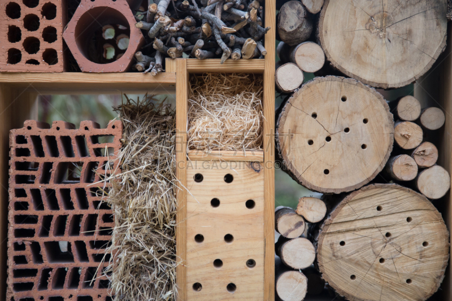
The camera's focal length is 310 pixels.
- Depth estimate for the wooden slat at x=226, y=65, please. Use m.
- 0.421 metres.
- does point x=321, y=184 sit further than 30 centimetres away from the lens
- Yes.
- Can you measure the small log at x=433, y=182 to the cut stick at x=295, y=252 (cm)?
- 22.3 centimetres.
